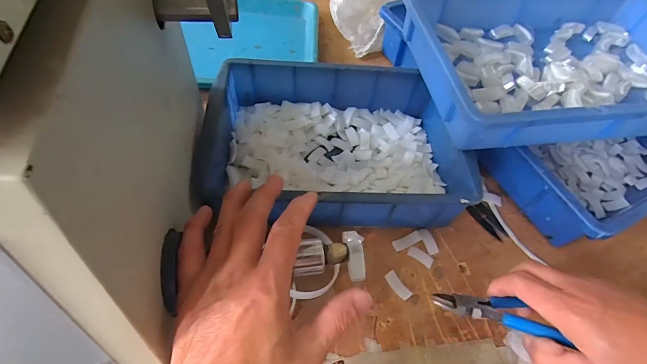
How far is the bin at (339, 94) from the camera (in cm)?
42.2
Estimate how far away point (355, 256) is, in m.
0.276
